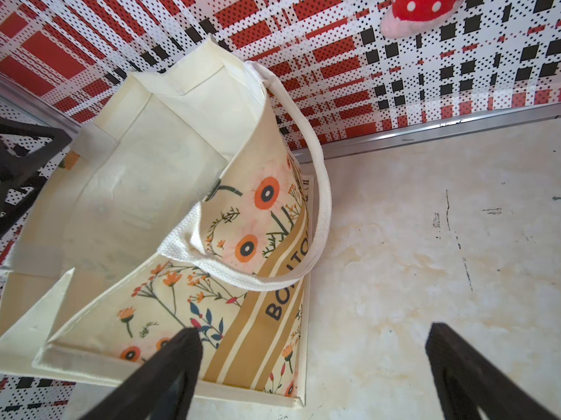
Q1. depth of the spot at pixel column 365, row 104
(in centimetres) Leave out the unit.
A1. 47.3

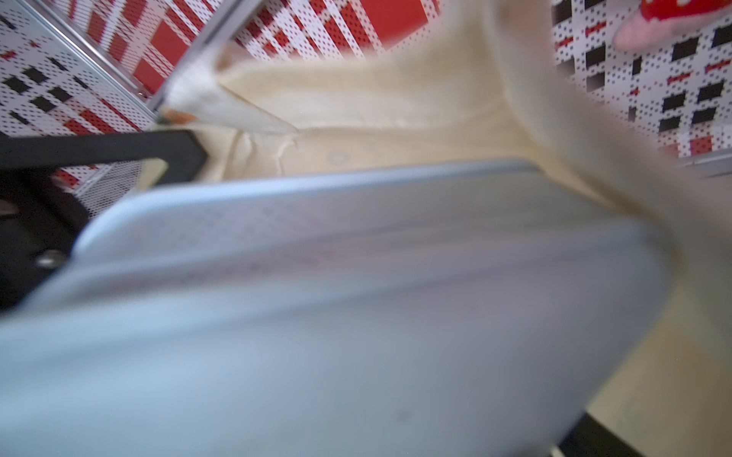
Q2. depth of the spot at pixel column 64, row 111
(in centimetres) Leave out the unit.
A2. 45.7

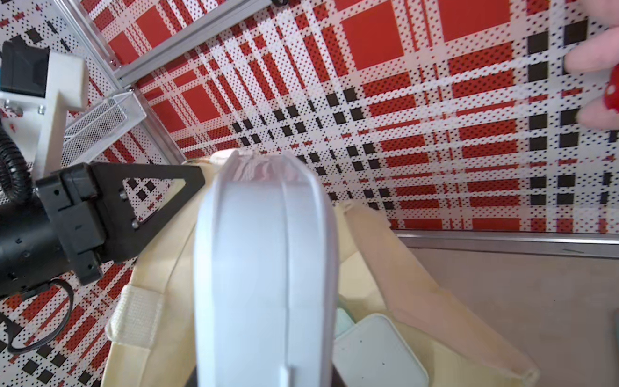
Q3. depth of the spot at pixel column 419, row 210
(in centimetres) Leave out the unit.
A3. 64.3

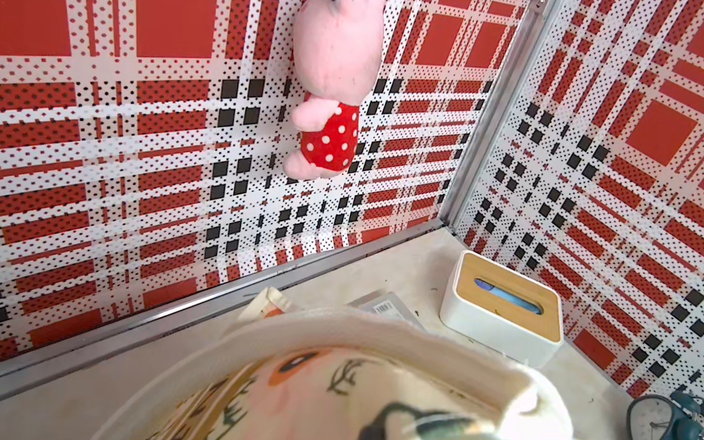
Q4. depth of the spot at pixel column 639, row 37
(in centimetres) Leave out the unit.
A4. 59.1

